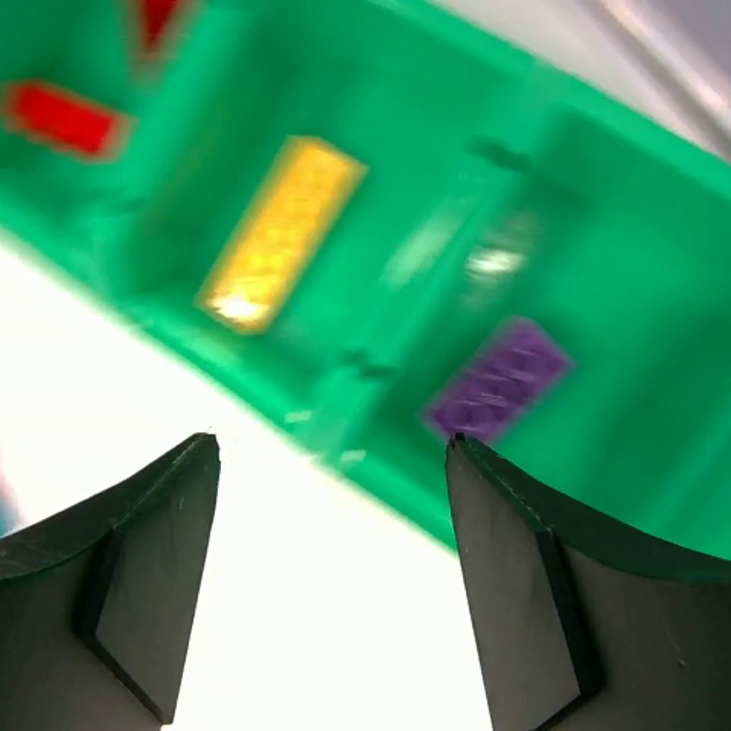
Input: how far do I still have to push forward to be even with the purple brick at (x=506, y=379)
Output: 86 millimetres.
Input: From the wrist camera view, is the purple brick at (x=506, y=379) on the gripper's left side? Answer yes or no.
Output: No.
